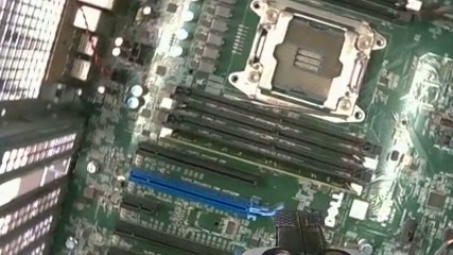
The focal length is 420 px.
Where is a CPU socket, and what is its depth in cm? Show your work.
Location: (310, 52)
Endpoints: (252, 44), (363, 76)
Size in the image = √((363 - 252)² + (76 - 44)²) = 116 px
Actual size ≈ 8.3 cm
Distance from the camera = focal length · actual size / size in the image = 420 · 8.3 / 116 = 30.1 cm
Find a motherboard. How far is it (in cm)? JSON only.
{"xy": [275, 79], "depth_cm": 30.7}
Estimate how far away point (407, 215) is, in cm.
31.2
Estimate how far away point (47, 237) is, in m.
0.30
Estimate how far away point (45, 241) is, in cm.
29.6
